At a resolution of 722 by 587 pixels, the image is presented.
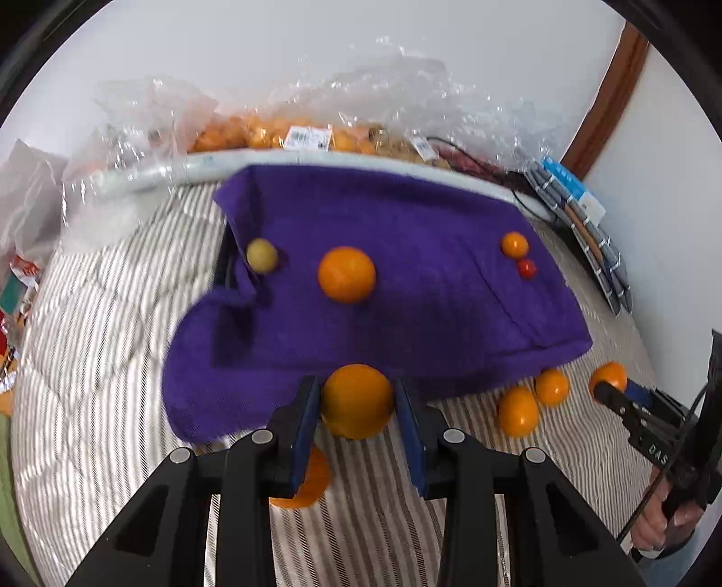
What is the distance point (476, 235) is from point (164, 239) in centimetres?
32.4

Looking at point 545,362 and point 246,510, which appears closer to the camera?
point 246,510

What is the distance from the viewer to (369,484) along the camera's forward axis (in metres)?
0.143

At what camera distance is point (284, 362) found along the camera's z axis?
168 millimetres

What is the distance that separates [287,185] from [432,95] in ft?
0.950

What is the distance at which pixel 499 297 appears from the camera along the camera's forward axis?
0.241 meters

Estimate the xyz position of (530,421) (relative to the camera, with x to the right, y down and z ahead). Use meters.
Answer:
(0.123, 0.077, 0.158)

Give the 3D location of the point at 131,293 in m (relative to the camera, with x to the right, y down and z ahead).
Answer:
(-0.184, -0.016, 0.170)

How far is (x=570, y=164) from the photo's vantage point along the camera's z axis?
46.8 cm

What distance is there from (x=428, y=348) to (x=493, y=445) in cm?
9.0

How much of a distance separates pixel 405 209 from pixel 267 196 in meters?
0.143

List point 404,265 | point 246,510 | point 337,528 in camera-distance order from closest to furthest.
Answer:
point 246,510, point 337,528, point 404,265

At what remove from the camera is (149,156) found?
17.5cm

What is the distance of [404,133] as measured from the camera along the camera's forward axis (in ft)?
1.039

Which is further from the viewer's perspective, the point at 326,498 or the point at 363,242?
the point at 363,242

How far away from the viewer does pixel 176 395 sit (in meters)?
0.123

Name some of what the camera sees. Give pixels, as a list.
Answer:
- striped bedding (113, 361)

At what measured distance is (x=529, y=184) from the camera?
0.357 meters
